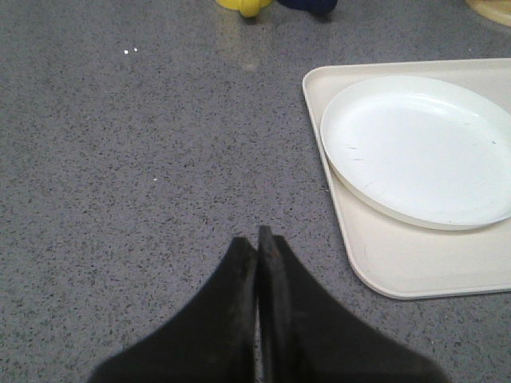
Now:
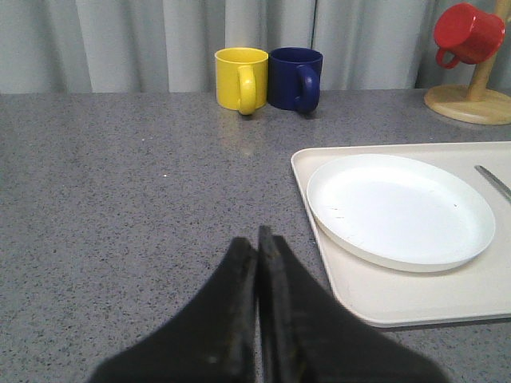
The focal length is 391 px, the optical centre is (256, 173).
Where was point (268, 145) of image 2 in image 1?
[275, 60]
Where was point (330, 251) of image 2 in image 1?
[345, 202]
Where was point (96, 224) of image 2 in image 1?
[75, 166]
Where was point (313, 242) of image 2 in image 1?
[326, 190]
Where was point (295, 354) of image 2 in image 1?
on the gripper
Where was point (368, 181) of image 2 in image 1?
[392, 110]
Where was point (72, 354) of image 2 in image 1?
[55, 328]
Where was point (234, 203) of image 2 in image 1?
[235, 139]
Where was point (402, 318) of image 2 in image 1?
[426, 290]
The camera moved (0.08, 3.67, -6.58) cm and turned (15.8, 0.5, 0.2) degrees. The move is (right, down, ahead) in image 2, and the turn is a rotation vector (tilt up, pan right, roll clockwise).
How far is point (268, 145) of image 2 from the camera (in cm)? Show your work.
In image 1: (275, 60)
Lens distortion: small
Corrected for the turn = (275, 60) rotated by (-15.8, -0.5, -0.2) degrees = (271, 171)
Parallax in y = 171 − 145 = 26 px
Pixels from centre = 171 − 173 = -2 px
Depth = (focal length × move down − pixels from centre × move ahead) / parallax = (391 × 3.67 − (-2) × (-6.58)) / 26 = (1434.97 − 13.16) / 26 = 1421.81 / 26 = 54.7 cm
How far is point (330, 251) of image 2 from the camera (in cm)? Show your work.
In image 1: (345, 202)
Lens distortion: small
Corrected for the turn = (345, 202) rotated by (-15.8, -0.5, -0.2) degrees = (347, 315)
Parallax in y = 315 − 251 = 64 px
Pixels from centre = 315 − 173 = 142 px
Depth = (focal length × move down − pixels from centre × move ahead) / parallax = (391 × 3.67 − 142 × (-6.58)) / 64 = (1434.97 − (-934.36)) / 64 = 2369.33 / 64 = 37.0 cm
